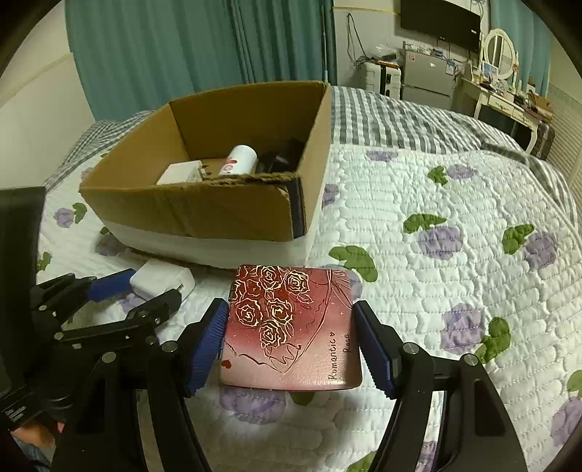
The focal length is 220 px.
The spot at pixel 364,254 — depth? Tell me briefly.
The spot at pixel 364,254 has a depth from the camera of 0.194 meters.
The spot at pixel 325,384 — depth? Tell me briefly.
The spot at pixel 325,384 has a depth from the camera of 0.087 meters.
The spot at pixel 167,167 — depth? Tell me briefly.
The spot at pixel 167,167 has a depth from the camera of 0.270 meters.
